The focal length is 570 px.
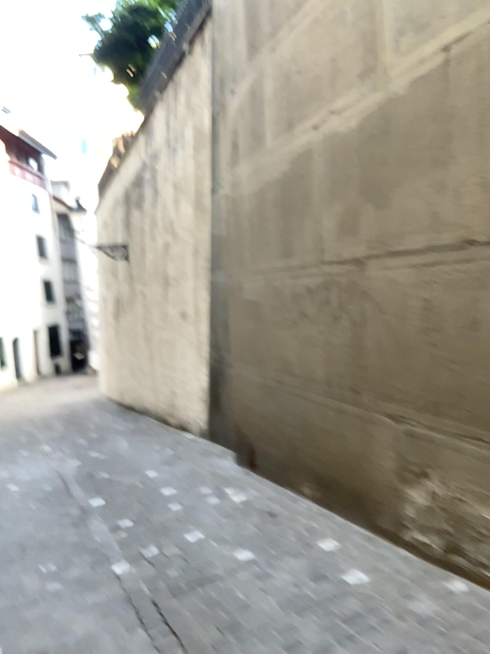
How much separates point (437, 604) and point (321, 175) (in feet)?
8.89

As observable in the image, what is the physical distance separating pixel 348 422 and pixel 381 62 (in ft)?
7.38

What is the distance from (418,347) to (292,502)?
77.3 inches

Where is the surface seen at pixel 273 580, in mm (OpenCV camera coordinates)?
(153, 1350, 3089)

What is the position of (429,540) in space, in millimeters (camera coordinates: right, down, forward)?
(1000, 1155, 3134)

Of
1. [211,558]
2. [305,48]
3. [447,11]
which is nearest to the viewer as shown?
[447,11]

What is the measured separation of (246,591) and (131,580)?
78cm

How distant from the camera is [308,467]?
4583 mm

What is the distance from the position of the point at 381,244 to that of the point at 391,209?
9.0 inches

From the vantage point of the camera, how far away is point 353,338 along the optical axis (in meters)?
3.76

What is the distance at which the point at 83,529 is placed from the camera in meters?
4.51

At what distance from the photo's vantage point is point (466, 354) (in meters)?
2.72

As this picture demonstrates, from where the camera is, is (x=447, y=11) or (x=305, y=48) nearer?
(x=447, y=11)

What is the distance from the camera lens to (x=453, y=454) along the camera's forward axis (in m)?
2.90

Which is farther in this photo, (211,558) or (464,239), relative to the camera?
(211,558)

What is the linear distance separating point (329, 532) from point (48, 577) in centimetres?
177

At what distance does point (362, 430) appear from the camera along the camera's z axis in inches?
147

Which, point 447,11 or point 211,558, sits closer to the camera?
point 447,11

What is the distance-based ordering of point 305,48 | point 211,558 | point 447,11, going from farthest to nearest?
point 305,48, point 211,558, point 447,11

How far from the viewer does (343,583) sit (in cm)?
294

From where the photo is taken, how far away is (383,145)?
3.23m

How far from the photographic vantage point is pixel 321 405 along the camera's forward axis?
4.28m

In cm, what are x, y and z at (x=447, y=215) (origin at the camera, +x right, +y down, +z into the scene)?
(99, -54, 277)
